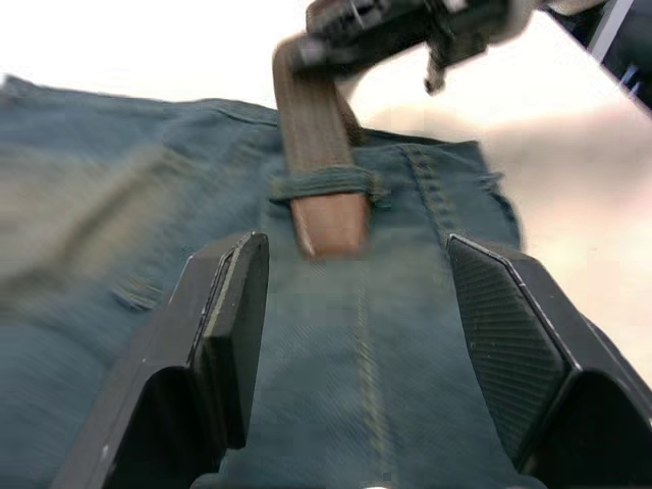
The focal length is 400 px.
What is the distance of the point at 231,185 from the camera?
0.223 meters

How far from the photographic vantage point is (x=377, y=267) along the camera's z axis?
0.184 meters

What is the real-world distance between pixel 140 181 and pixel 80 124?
10.8cm

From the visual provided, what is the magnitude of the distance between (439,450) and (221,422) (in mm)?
78

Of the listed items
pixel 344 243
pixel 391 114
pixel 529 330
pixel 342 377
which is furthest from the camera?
pixel 391 114

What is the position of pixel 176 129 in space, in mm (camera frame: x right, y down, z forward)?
(-101, -76, 269)

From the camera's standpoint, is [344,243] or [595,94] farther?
[595,94]

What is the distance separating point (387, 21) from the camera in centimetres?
20.2

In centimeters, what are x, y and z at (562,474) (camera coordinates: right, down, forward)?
(3.7, 3.6, 6.1)

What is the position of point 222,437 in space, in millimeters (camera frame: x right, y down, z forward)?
(-17, 33, 66)

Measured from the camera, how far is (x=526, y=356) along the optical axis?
0.063 m

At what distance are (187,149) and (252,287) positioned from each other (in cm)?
20.2

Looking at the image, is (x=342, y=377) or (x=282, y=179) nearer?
(x=342, y=377)

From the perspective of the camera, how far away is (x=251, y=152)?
0.805 feet

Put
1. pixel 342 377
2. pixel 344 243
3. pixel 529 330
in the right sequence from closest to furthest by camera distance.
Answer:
1. pixel 529 330
2. pixel 342 377
3. pixel 344 243

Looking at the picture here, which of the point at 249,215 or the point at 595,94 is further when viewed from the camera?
the point at 595,94

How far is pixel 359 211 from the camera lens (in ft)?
0.644

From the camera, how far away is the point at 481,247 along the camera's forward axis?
0.083 meters

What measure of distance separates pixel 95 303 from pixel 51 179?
11.7cm

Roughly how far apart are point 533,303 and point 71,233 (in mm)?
205

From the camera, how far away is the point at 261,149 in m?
0.247

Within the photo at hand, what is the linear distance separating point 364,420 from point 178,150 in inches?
7.85

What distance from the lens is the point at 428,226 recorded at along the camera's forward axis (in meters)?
0.201
